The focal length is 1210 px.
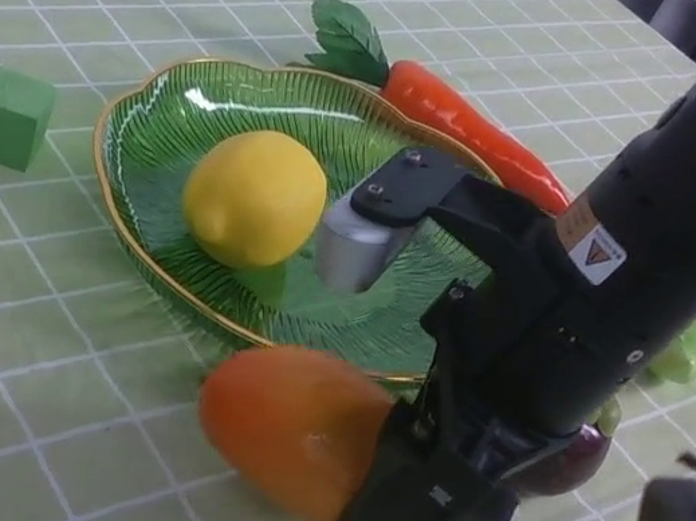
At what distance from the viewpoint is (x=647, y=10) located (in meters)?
1.416

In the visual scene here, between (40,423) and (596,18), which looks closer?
(40,423)

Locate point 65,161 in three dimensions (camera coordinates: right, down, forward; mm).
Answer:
(-155, -55, 656)

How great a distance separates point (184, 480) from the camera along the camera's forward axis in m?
0.520

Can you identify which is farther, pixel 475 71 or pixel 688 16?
pixel 688 16

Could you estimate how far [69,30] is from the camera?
76.6 cm

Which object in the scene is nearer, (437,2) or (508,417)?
(508,417)

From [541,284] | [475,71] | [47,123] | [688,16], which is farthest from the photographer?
[688,16]

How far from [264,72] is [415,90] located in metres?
0.089

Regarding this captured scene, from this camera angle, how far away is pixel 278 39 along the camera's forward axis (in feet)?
2.802

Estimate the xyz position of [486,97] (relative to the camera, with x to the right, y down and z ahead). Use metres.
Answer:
(0.101, -0.121, 0.905)

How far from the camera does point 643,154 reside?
420 mm

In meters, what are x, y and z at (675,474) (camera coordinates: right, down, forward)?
(0.175, 0.115, 0.669)

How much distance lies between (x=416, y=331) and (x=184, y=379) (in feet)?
0.440

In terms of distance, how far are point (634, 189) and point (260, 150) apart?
21.7 centimetres

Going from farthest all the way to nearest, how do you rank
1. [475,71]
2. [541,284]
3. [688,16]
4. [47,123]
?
[688,16] → [475,71] → [47,123] → [541,284]

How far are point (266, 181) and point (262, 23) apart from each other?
325 millimetres

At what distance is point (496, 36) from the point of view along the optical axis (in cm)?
101.2

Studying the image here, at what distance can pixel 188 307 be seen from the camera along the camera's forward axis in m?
0.556

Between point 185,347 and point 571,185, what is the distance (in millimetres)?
359

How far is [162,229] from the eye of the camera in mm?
619

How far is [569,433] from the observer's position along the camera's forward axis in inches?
18.30

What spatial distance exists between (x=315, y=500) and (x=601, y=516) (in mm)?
200
